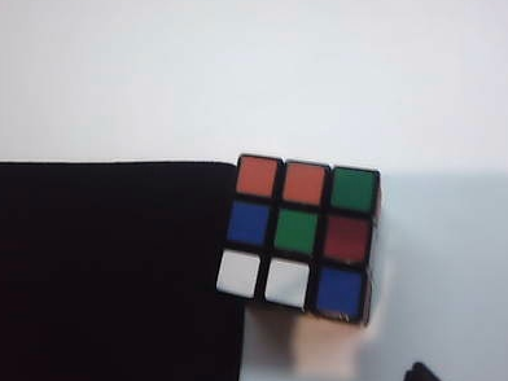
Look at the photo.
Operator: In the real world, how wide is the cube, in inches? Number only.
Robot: 2.2
